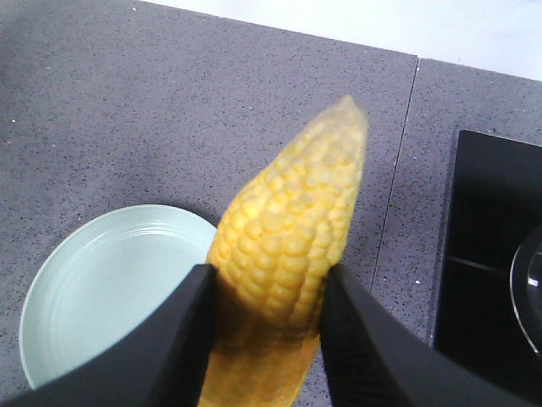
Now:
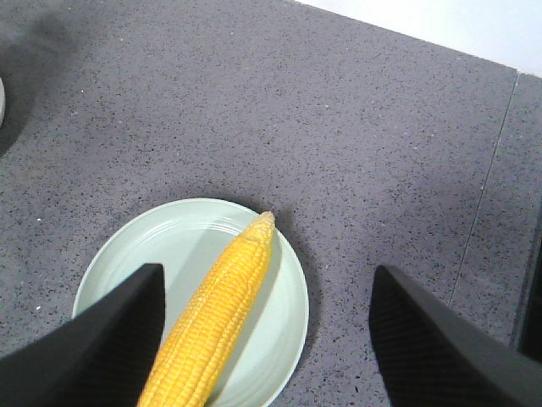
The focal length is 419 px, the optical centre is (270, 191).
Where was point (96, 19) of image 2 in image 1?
[22, 52]
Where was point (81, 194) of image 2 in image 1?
[21, 218]
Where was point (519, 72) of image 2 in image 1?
[419, 57]
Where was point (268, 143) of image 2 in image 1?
[199, 148]
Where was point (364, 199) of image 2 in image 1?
hidden
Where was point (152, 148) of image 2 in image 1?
[87, 166]
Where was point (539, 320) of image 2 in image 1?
[454, 272]
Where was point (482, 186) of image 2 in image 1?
[394, 162]
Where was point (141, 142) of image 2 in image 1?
[76, 161]
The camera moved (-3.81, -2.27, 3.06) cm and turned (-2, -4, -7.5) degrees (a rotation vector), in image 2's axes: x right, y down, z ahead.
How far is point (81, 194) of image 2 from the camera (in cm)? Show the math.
Same point in image 1: (21, 218)
Lens distortion: small
Corrected for the turn = (21, 218) rotated by (2, 4, 7.5) degrees = (59, 173)
Shift in x = 59 - 81 = -22 px
Pixels from centre = 59 - 270 = -211 px
Depth = (focal length * move right - pixels from centre * move ahead) / shift = (419 * (-3.81) - (-211) * 3.06) / (-22) = (-1596.39 - (-645.66)) / (-22) = -950.73 / (-22) = 43.2 cm
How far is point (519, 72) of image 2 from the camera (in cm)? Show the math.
Same point in image 1: (419, 57)
Lens distortion: small
Corrected for the turn = (419, 57) rotated by (2, 4, 7.5) degrees = (473, 60)
Shift in x = 473 - 519 = -46 px
Pixels from centre = 473 - 270 = 203 px
Depth = (focal length * move right - pixels from centre * move ahead) / shift = (419 * (-3.81) - 203 * 3.06) / (-46) = (-1596.39 - 621.18) / (-46) = -2217.57 / (-46) = 48.2 cm
